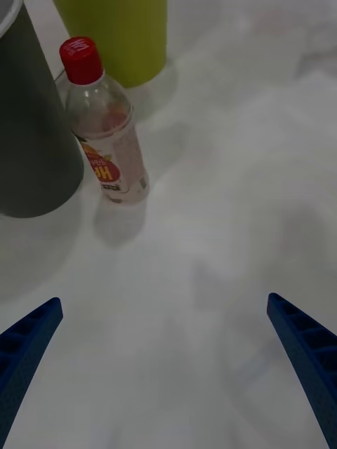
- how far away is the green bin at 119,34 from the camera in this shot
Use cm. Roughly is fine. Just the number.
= 40
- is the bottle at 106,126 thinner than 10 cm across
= yes
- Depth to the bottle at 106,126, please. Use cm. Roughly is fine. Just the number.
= 26
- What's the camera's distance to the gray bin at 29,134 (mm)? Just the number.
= 279
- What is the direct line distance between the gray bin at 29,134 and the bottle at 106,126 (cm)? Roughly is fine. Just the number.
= 8
